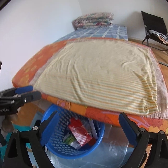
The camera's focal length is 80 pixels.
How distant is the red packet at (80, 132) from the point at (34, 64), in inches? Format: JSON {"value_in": 24.2}
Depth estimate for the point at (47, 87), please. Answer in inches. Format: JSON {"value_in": 12.3}
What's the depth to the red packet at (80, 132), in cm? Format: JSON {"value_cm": 34.8}
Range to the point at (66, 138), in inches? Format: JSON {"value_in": 13.0}
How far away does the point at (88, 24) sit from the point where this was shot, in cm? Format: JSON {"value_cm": 119.2}
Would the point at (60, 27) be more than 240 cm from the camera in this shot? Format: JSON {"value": false}
